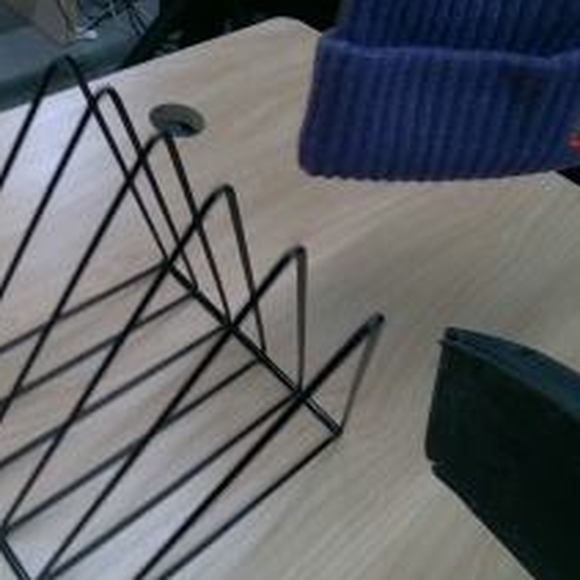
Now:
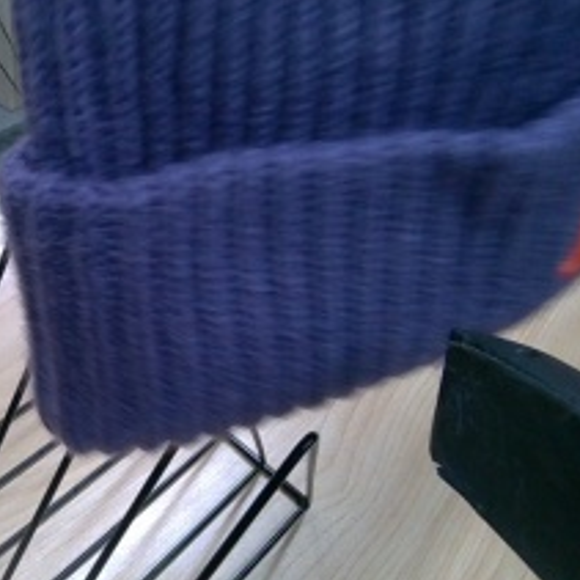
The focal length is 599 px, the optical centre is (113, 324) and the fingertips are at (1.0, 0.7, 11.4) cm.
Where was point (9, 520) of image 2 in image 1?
[45, 417]
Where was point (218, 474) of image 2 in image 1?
[252, 395]
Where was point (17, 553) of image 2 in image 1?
[51, 448]
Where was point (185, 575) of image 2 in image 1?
[211, 486]
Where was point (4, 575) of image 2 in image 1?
[37, 466]
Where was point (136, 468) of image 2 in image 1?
[172, 381]
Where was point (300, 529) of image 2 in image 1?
[331, 454]
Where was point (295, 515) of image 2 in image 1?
[326, 441]
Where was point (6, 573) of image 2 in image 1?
[40, 464]
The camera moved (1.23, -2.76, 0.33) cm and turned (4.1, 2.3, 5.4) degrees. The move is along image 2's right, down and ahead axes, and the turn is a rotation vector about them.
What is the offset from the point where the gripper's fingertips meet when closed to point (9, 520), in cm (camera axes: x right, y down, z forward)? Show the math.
Same point in image 1: (45, 417)
Lens distortion: small
Without the rotation = (45, 417) rotated by (-4.1, -2.3, -5.4) degrees = (31, 469)
Parallax in y = 469 − 520 = -51 px
Pixels from centre = 469 − 324 = 145 px
Depth = (focal length × move down − pixels from centre × move ahead) ÷ parallax = (599 × (-2.76) − 145 × 0.33) ÷ (-51) = (-1653.24 − 47.85) ÷ (-51) = -1701.09 ÷ (-51) = 33.4 cm
Right of the camera = (x − centre x) × depth ÷ focal length = (9 − 113) × 33.4 ÷ 599 = -5.8 cm
Down from the camera = (y − centre y) × depth ÷ focal length = (520 − 324) × 33.4 ÷ 599 = 10.9 cm
Offset = (right, down, depth) − fingertips = (-5.8, 10.9, 33.4) − (1.0, 0.7, 11.4) = (-6.8, 10.2, 22.0) cm
Between the fingers? no
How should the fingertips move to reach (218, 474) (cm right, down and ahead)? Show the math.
Same point in image 1: (252, 395)
Lens distortion: small
Without the rotation = (252, 395) rotated by (-4.1, -2.3, -5.4) degrees = (236, 426)
Parallax in y = 426 − 474 = -48 px
Pixels from centre = 426 − 324 = 102 px
Depth = (focal length × move down − pixels from centre × move ahead) ÷ parallax = (599 × (-2.76) − 102 × 0.33) ÷ (-48) = (-1653.24 − 33.66) ÷ (-48) = -1686.9 ÷ (-48) = 35.1 cm
Right of the camera = (x − centre x) × depth ÷ focal length = (218 − 113) × 35.1 ÷ 599 = 6.2 cm
Down from the camera = (y − centre y) × depth ÷ focal length = (474 − 324) × 35.1 ÷ 599 = 8.8 cm
Offset = (right, down, depth) − fingertips = (6.2, 8.8, 35.1) − (1.0, 0.7, 11.4) = (5.2, 8.1, 23.7) cm
Between the fingers? no
